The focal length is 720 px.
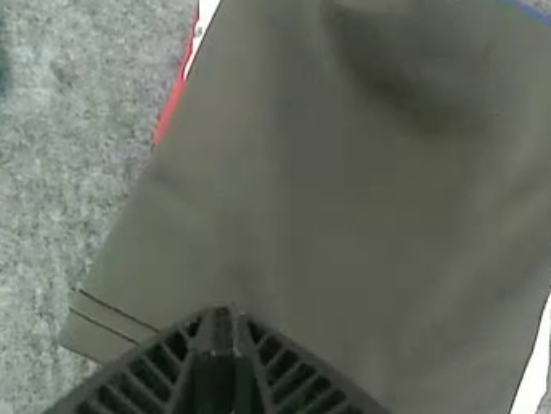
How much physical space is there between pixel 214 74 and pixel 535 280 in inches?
5.00

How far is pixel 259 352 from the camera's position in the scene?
121 millimetres

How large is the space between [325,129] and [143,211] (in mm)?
68

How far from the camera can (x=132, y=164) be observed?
0.957ft

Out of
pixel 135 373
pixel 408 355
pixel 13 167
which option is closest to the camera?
pixel 135 373

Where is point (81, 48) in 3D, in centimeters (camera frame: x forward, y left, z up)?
(28.9, 7.7, 6.3)

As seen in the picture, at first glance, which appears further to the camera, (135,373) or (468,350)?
(468,350)

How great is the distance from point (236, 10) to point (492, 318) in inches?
5.29

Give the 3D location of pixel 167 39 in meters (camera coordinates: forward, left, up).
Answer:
(0.295, 0.044, 0.068)

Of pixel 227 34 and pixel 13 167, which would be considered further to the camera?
pixel 13 167

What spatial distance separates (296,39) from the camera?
24.5 centimetres

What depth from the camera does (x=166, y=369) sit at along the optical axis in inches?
4.71

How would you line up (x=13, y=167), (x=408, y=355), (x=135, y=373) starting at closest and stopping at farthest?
(x=135, y=373)
(x=408, y=355)
(x=13, y=167)

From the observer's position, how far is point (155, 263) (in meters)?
0.25

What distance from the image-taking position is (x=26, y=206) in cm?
28.4

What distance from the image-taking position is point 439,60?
23.7 cm

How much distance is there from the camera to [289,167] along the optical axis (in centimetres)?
24.3

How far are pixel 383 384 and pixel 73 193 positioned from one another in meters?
0.14

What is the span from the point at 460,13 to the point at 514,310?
9.9 centimetres

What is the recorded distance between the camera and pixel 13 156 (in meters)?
0.28

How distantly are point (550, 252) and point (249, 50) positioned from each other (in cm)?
12.0

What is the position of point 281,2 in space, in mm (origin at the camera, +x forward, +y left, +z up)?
(247, -2, 70)

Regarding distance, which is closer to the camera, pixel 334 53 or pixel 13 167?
pixel 334 53
